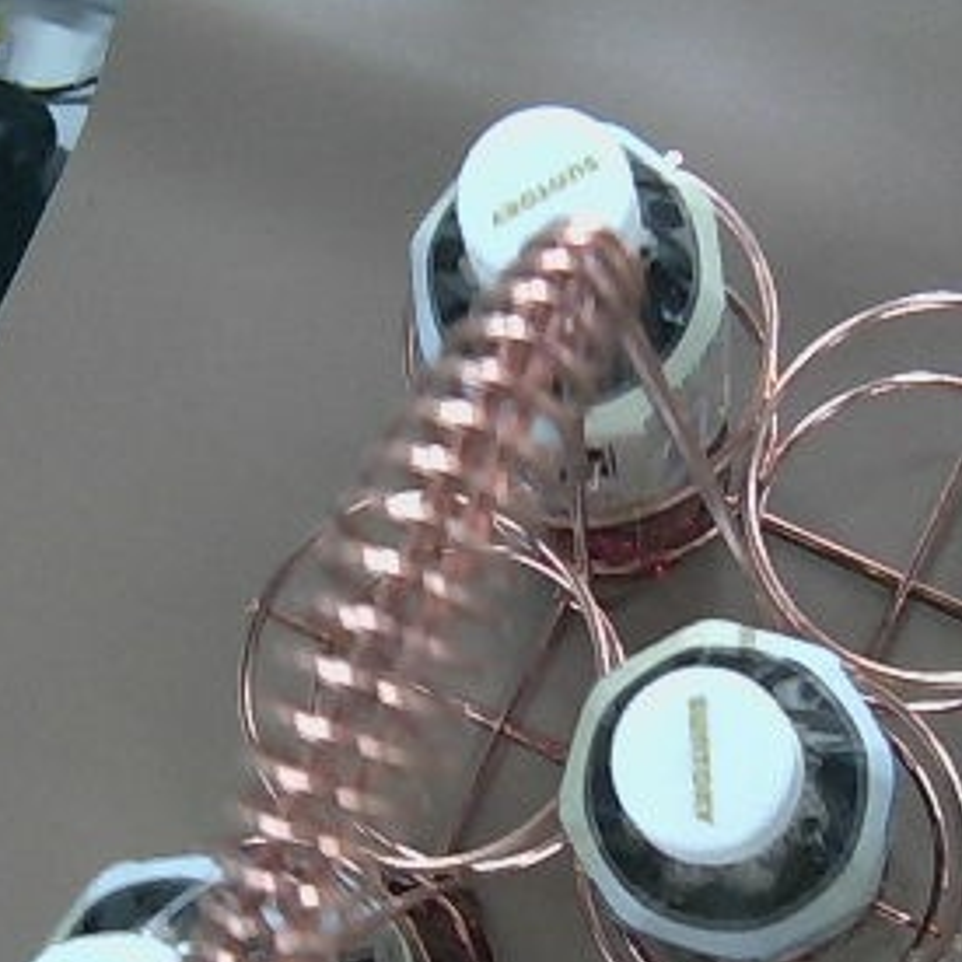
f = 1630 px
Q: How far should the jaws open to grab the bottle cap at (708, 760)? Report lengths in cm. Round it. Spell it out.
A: three centimetres
